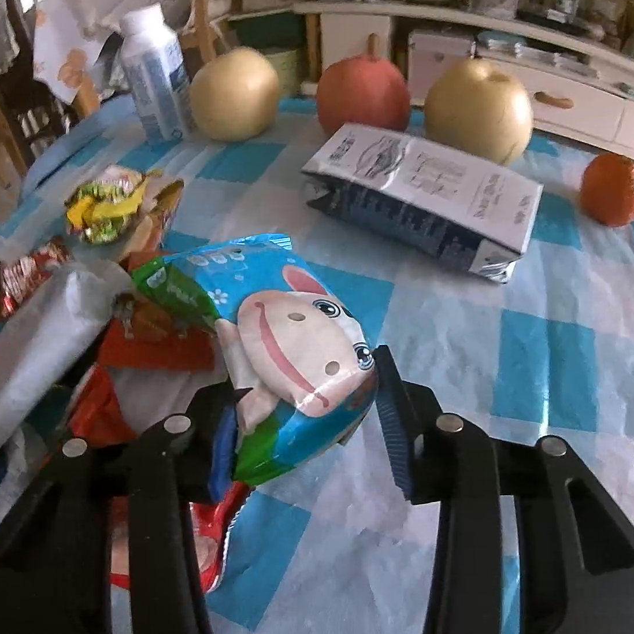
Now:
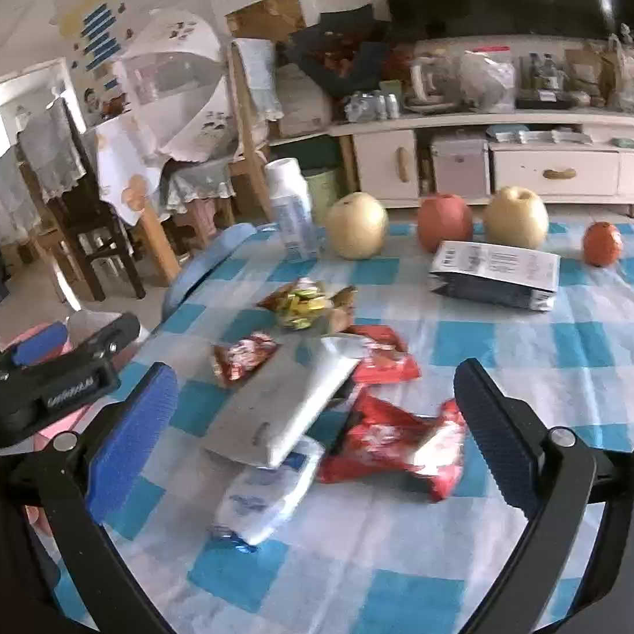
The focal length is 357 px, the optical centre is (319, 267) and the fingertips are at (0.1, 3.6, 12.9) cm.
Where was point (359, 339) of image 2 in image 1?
[117, 284]
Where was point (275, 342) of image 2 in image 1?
[62, 263]
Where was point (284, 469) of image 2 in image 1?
out of view
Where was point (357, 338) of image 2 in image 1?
[115, 282]
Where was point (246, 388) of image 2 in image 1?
[1, 332]
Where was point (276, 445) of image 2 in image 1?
out of view
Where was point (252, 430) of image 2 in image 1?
out of view
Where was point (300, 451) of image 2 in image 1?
[7, 458]
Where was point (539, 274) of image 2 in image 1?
[499, 211]
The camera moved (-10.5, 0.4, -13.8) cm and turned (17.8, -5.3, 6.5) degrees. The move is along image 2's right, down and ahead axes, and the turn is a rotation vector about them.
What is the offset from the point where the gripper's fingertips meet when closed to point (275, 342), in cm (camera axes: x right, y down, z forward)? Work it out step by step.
In image 1: (62, 263)
Lens distortion: too large to triangulate
Estimated depth: about 34.8 cm
Right of the camera: about -4.3 cm
Down from the camera: about 7.5 cm
Offset = (right, down, depth) - fingertips = (-4.3, 7.5, 34.8) - (0.1, 3.6, 12.9) = (-4.4, 3.9, 21.9) cm
Is that point where the fingertips would close? no
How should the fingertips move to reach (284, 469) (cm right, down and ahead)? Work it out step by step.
In image 1: out of view, so can't triangulate
Estimated depth: about 20.0 cm
Right of the camera: about -2.2 cm
Down from the camera: about 12.9 cm
Offset = (right, down, depth) - fingertips = (-2.2, 12.9, 20.0) - (0.1, 3.6, 12.9) = (-2.3, 9.3, 7.1) cm
Is that point where the fingertips would close? no
